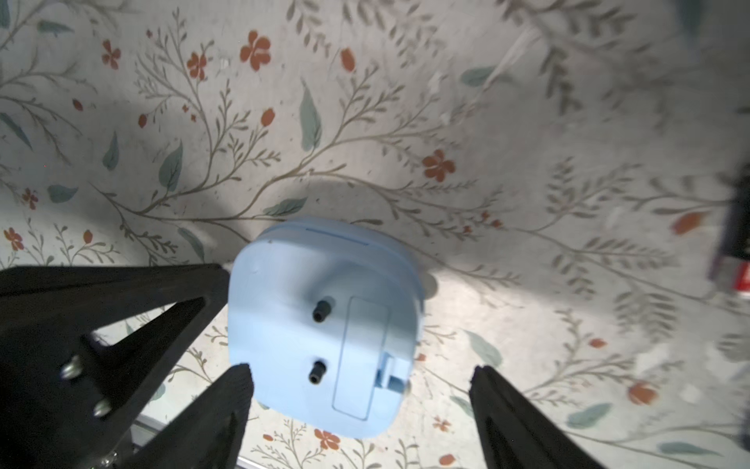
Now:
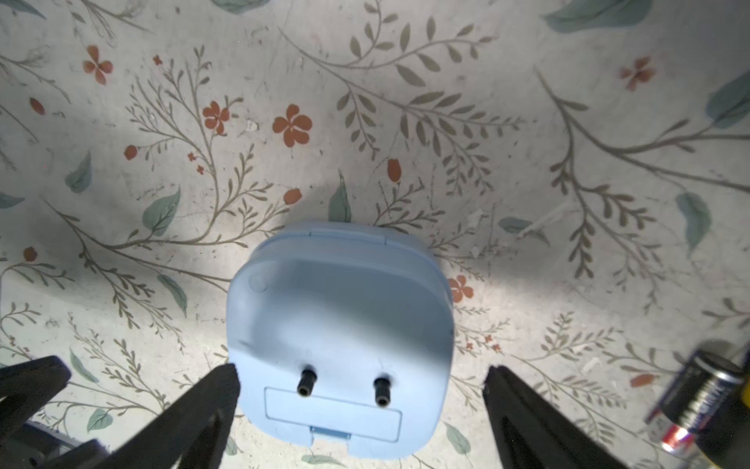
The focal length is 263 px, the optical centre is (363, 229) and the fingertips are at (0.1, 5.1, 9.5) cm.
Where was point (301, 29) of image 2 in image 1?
out of view
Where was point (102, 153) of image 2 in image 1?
[123, 129]
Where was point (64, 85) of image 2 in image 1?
[92, 80]
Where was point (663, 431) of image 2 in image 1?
[733, 277]
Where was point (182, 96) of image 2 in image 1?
[170, 57]
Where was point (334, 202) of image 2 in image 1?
[303, 110]
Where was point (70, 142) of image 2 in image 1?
[102, 127]
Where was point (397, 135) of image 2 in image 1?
[342, 25]
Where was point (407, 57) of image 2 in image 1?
out of view
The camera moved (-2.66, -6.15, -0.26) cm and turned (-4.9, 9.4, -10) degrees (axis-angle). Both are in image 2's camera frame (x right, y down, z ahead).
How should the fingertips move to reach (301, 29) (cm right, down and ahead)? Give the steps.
Match in image 1: out of view, so can't triangulate
Depth ≈ 10.6 cm
Right of the camera ≈ -2.5 cm
Down from the camera ≈ -7.5 cm
Offset = (right, down, depth) - fingertips = (-2.5, -7.5, 10.6) - (0.1, 5.1, 9.5) = (-2.6, -12.6, 1.1) cm
If I closed now, would that point be between the fingertips? no
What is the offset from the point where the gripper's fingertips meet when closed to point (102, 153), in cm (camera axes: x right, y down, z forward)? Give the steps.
Match in image 1: (123, 129)
Lens distortion: small
Corrected for the turn = (123, 129) rotated by (4.9, -9.4, 10) degrees = (44, 24)
Disparity in y = 24 - 153 = -129 px
Pixels from centre = 24 - 229 = -205 px
Depth = (focal length · move down - pixels from centre · move ahead) / disparity = (263 · (-6.15) - (-205) · (-0.26)) / (-129) = (-1617.45 - 53.3) / (-129) = -1670.75 / (-129) = 13.0 cm
Right of the camera ≈ -13.0 cm
Down from the camera ≈ -3.5 cm
Offset = (right, down, depth) - fingertips = (-13.0, -3.5, 13.0) - (0.1, 5.1, 9.5) = (-13.1, -8.6, 3.5) cm
If I closed now, would that point be between the fingertips? no
